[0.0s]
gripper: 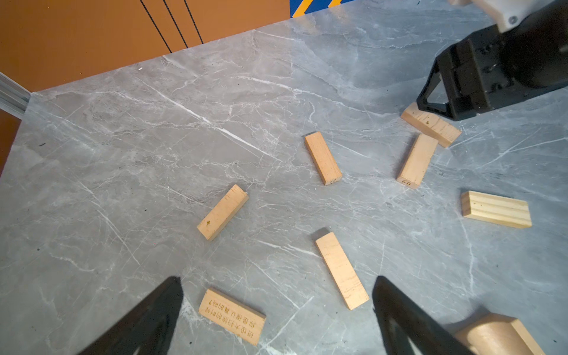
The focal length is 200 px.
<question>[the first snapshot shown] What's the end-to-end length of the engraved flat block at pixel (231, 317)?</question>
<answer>~75 mm</answer>
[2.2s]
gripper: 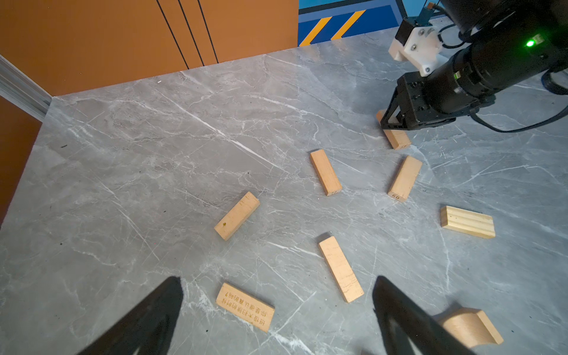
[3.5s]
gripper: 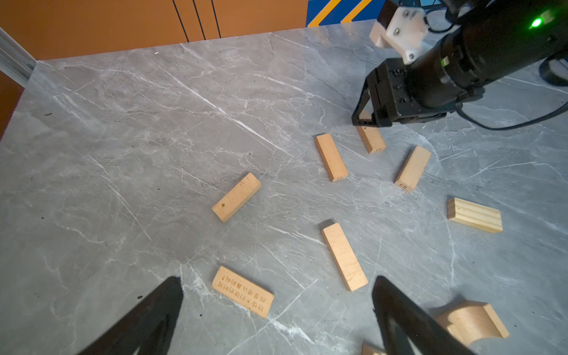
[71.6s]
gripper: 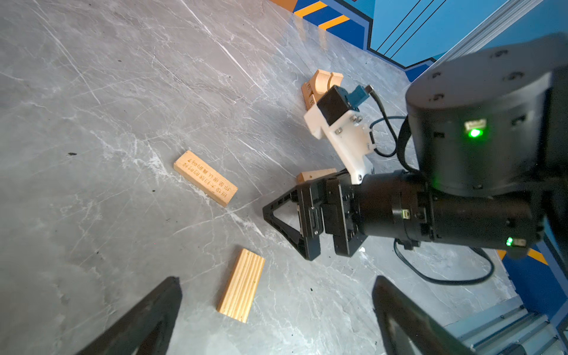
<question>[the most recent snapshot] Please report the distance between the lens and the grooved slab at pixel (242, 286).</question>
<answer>~208 mm</answer>
